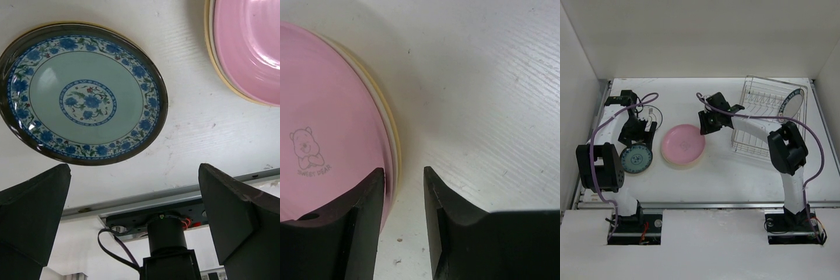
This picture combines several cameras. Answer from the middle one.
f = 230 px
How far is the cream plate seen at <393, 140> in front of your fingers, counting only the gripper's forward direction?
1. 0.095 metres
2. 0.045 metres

2

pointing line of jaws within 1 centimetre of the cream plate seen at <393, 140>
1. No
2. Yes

1

